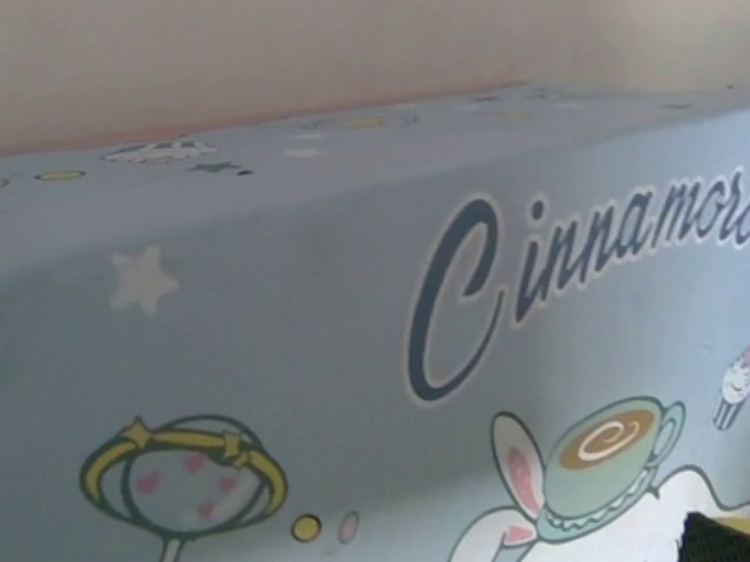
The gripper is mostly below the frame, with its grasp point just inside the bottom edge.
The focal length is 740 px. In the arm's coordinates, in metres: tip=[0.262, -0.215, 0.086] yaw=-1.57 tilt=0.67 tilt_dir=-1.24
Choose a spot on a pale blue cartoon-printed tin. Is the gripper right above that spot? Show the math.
Pale blue cartoon-printed tin: pixel (324, 423)
Going straight down, the gripper lands at: (308, 554)
Gap right in the image ≈ -0.003 m
Gap up in the image ≈ 0.022 m
Image right, in the arm's axes = (cos(yaw), sin(yaw)) = (cos(-1.57), sin(-1.57)) = (0.001, -1.000)
Image up, in the arm's axes = (-sin(yaw), cos(yaw)) = (1.000, 0.001)
Move = gap right × image right + gap up × image up = -0.003 × (0.001, -1.000) + 0.022 × (1.000, 0.001) = (0.022, 0.003) m
Goal = tip + move = (0.262, -0.215) + (0.022, 0.003) = (0.284, -0.212) m
Length of the move = √(0.022² + 0.003²) = 0.022 m
Lined up (within 0.02 m)? 0.022 ≥ 0.02, so no
